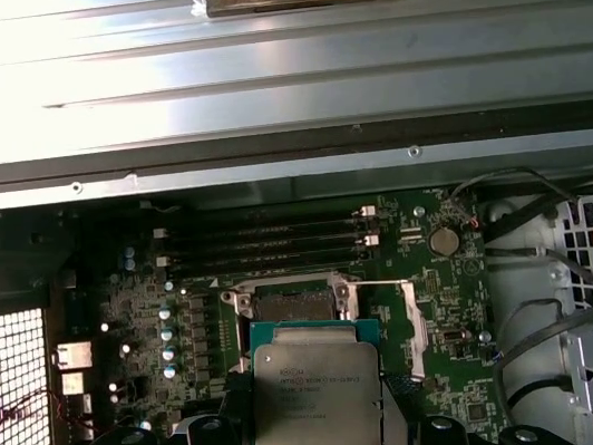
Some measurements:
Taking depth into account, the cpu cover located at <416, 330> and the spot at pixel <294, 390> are 0.190 meters apart.
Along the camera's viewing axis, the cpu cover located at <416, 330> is 0.318 meters out.
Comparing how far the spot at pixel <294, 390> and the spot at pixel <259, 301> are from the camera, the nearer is the spot at pixel <294, 390>.
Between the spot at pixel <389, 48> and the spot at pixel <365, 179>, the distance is 0.127 meters.
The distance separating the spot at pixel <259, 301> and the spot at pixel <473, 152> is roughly 0.192 meters.
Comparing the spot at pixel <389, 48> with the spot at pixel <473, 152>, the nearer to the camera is the spot at pixel <473, 152>.
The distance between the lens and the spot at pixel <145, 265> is 0.324 meters.
